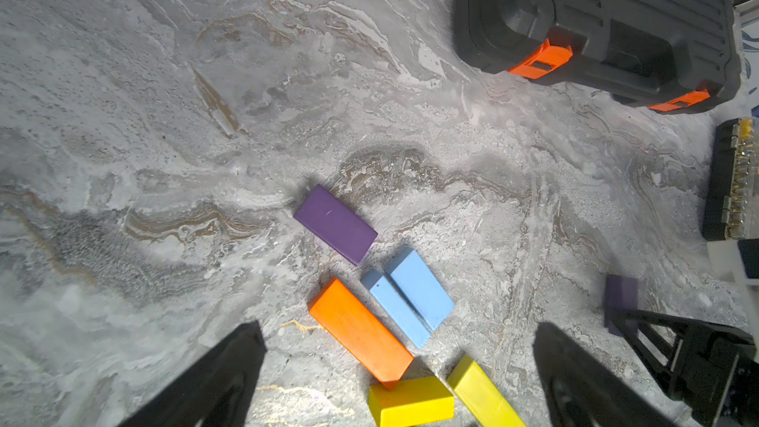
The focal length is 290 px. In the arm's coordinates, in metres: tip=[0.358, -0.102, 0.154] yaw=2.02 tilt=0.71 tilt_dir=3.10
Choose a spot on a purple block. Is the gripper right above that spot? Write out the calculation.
Purple block: at (322, 214)
Spot straight below the gripper: (329, 272)
Error right in the image ~ -0.009 m
Error up in the image ~ 0.043 m
Image right, in the arm's axes = (cos(yaw), sin(yaw)) = (cos(2.02), sin(2.02)) = (-0.434, 0.901)
Image up, in the arm's axes = (-sin(yaw), cos(yaw)) = (-0.901, -0.434)
Move = error right * image right + error up * image up = -0.009 * (-0.434, 0.901) + 0.043 * (-0.901, -0.434) = (-0.035, -0.027) m
New position = tip + move = (0.358, -0.102) + (-0.035, -0.027) = (0.323, -0.129) m
Length of the move = sqrt((-0.035)**2 + (-0.027)**2) = 0.044 m
Lined up (within 0.02 m)? 0.044 >= 0.02, so no
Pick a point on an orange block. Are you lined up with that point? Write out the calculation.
Orange block: at (339, 312)
Spot straight below the gripper: (329, 272)
Error right in the image ~ 0.006 m
Error up in the image ~ -0.024 m
Image right, in the arm's axes = (cos(yaw), sin(yaw)) = (cos(2.02), sin(2.02)) = (-0.434, 0.901)
Image up, in the arm's axes = (-sin(yaw), cos(yaw)) = (-0.901, -0.434)
Move = error right * image right + error up * image up = 0.006 * (-0.434, 0.901) + (-0.024) * (-0.901, -0.434) = (0.019, 0.016) m
New position = tip + move = (0.358, -0.102) + (0.019, 0.016) = (0.377, -0.086) m
Length of the move = sqrt(0.019**2 + 0.016**2) = 0.025 m
Lined up (within 0.02 m)? 0.025 >= 0.02, so no
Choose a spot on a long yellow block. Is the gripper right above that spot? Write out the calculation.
Long yellow block: at (468, 380)
Spot straight below the gripper: (329, 272)
Error right in the image ~ 0.118 m
Error up in the image ~ -0.088 m
Image right, in the arm's axes = (cos(yaw), sin(yaw)) = (cos(2.02), sin(2.02)) = (-0.434, 0.901)
Image up, in the arm's axes = (-sin(yaw), cos(yaw)) = (-0.901, -0.434)
Move = error right * image right + error up * image up = 0.118 * (-0.434, 0.901) + (-0.088) * (-0.901, -0.434) = (0.028, 0.145) m
New position = tip + move = (0.358, -0.102) + (0.028, 0.145) = (0.386, 0.043) m
Length of the move = sqrt(0.028**2 + 0.145**2) = 0.148 m
Lined up (within 0.02 m)? 0.148 >= 0.02, so no
